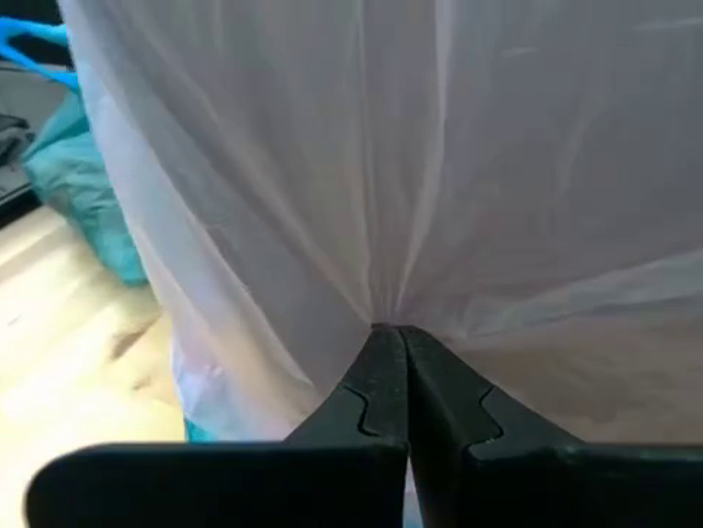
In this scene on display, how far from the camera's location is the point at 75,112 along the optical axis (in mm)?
445

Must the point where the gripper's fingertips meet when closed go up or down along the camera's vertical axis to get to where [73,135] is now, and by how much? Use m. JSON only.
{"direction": "up", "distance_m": 0.131}

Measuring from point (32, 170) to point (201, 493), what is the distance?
460 millimetres

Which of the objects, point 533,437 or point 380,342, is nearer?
point 533,437

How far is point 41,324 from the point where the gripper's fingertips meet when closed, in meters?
0.327

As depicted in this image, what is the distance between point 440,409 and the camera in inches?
2.74

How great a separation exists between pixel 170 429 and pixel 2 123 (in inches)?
120.71

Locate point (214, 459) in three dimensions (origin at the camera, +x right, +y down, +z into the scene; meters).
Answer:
(-0.010, 0.014, 0.034)

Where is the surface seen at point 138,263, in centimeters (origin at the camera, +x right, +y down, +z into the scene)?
(-15.3, 0.0, 34.4)

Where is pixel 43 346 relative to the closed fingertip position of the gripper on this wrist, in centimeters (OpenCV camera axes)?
(-22.0, 3.6, 21.1)

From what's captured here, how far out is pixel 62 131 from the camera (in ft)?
1.412

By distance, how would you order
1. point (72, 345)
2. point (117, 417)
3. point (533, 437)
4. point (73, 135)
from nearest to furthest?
point (533, 437)
point (117, 417)
point (72, 345)
point (73, 135)

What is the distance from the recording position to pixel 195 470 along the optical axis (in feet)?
0.113

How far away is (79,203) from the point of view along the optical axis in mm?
360

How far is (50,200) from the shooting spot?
39.7 cm

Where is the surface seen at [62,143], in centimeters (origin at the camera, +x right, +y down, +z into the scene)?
(-24.5, -10.2, 40.6)

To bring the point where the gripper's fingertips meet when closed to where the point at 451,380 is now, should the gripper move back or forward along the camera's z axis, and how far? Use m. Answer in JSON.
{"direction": "back", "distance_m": 0.033}

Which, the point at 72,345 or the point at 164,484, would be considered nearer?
the point at 164,484

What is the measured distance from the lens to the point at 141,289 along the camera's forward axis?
0.363m

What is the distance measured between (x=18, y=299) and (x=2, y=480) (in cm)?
16.1

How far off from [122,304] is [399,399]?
332mm

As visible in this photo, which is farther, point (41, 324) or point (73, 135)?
point (73, 135)

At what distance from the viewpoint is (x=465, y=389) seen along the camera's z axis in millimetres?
73

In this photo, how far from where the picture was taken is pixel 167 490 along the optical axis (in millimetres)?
35

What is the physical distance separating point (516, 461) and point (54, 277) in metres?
0.419

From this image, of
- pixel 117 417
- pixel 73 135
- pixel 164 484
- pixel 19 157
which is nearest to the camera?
pixel 164 484

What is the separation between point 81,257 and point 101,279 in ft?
0.143
